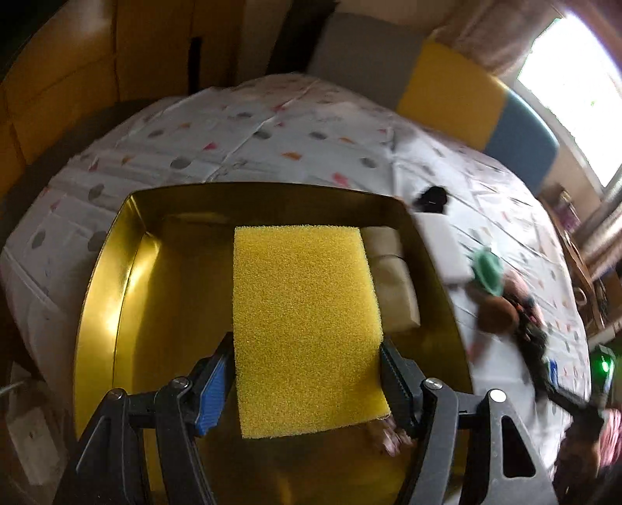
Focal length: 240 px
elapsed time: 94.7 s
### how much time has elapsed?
94.7 seconds have elapsed.

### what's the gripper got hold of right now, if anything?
a yellow sponge

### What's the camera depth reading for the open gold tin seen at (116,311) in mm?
156 mm

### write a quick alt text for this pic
a black gripper holds a yellow sponge over a gold tray on a polka-dot cloth.

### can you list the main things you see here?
there's a black gripper, a yellow sponge, a gold tray with some pale blocks in it, a white cloth with colored dots, a few small items off to the right, and a bright window.

